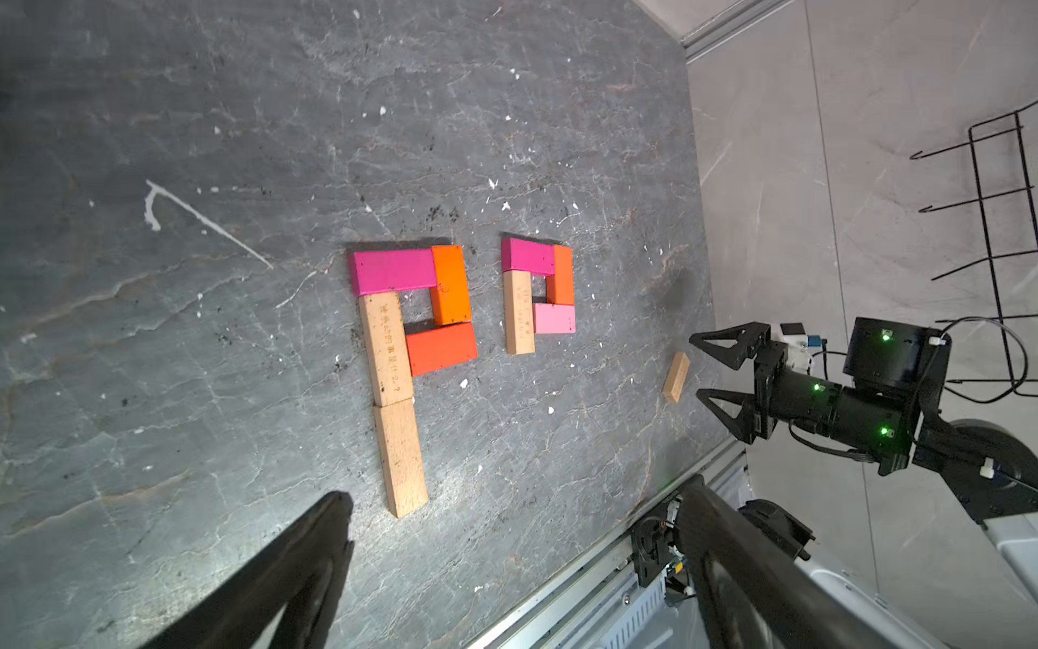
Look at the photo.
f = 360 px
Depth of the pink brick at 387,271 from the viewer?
Depth: 25.9 centimeters.

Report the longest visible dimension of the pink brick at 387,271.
I'd put the pink brick at 387,271 at 6.0 centimeters.

